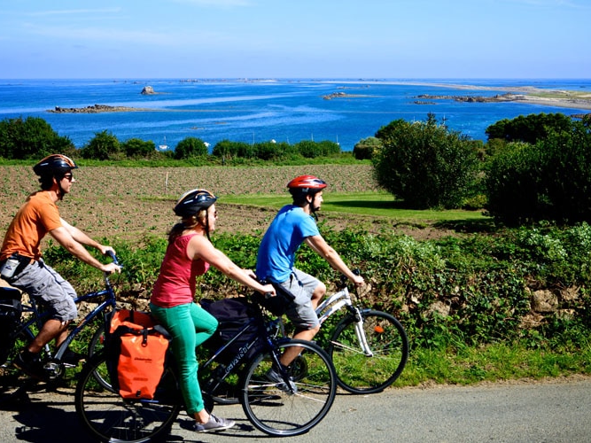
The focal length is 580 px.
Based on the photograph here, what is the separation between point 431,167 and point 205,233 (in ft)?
90.6

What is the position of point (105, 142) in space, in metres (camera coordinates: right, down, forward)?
(-18.65, -7.80, 57.04)

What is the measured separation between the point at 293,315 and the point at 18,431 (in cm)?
254

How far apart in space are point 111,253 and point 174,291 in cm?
123

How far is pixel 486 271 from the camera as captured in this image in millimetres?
7135

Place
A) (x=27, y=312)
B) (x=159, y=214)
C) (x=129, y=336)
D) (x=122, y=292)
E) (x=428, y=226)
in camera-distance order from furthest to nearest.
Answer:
(x=159, y=214), (x=428, y=226), (x=122, y=292), (x=27, y=312), (x=129, y=336)

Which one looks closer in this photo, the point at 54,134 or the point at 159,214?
the point at 159,214

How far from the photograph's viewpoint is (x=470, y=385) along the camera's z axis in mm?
6120

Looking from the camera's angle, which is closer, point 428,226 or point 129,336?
point 129,336

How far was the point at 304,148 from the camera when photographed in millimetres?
66351

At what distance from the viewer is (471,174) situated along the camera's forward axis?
102 feet

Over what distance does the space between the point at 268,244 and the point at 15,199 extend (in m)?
26.3

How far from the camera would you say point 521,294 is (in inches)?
282

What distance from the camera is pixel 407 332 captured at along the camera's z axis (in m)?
6.94

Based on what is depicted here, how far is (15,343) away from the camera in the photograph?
18.6 feet

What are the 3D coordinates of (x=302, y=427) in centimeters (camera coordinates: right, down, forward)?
(6, 176, 499)

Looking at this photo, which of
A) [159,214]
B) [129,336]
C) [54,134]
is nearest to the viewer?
[129,336]

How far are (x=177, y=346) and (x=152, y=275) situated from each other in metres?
2.16

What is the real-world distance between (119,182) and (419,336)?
34.3 metres

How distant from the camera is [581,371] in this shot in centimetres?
648

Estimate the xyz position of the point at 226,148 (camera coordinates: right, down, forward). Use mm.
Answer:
(-7239, -7654, 61011)

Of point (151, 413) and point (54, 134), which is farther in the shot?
point (54, 134)

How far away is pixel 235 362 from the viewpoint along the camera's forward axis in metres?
5.04
